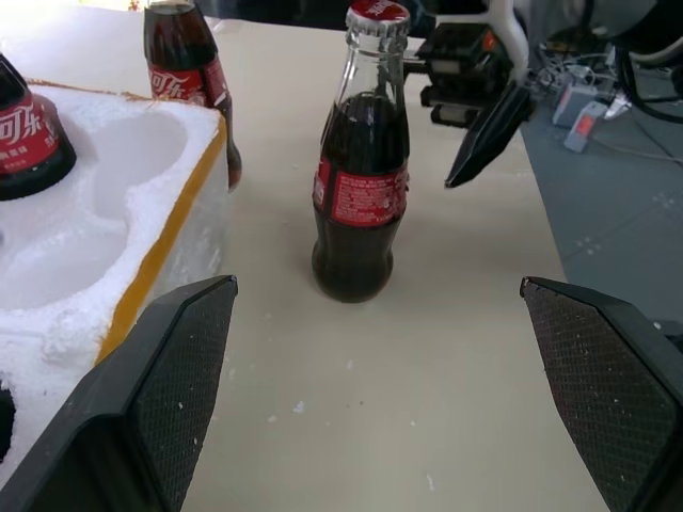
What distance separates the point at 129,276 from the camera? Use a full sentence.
The point at 129,276 sits 17.2 centimeters from the camera.
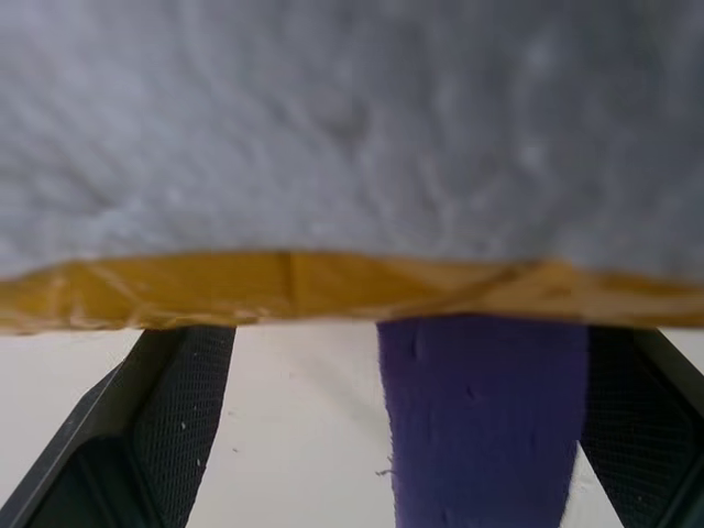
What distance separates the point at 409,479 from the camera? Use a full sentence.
The point at 409,479 sits 6.9 centimeters from the camera.
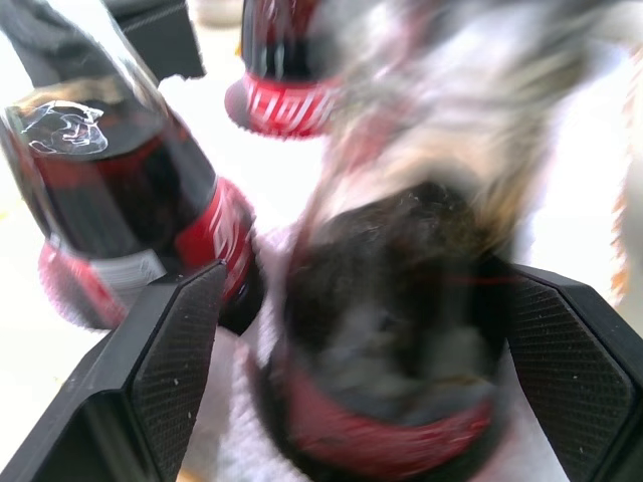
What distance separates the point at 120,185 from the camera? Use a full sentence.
The point at 120,185 sits 9.0 centimeters from the camera.
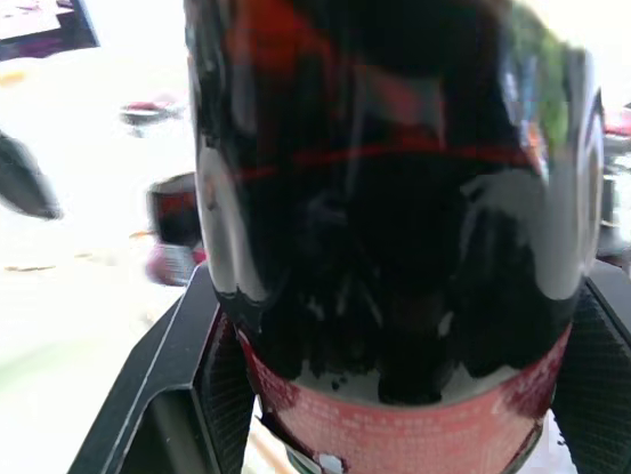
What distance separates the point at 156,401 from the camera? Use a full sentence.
The point at 156,401 sits 5.7 centimeters from the camera.
